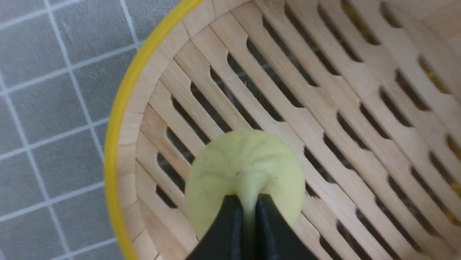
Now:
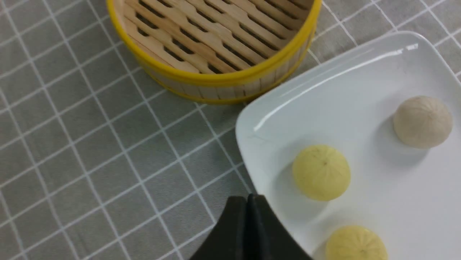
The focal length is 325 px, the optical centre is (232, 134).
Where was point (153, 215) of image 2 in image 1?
out of view
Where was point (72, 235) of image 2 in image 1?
out of view
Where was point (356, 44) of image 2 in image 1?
out of view
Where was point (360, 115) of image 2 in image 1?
out of view
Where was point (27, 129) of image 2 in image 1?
out of view
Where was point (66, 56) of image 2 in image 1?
[21, 171]
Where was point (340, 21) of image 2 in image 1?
out of view
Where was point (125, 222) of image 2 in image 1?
out of view
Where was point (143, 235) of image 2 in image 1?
out of view
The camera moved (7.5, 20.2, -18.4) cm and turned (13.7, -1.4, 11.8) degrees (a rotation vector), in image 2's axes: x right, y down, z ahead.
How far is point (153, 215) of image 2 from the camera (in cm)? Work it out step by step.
Same point in image 1: out of view, so can't triangulate
Depth ≈ 34.8 cm
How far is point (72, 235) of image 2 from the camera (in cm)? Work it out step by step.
Same point in image 1: out of view, so can't triangulate
Depth ≈ 34.8 cm
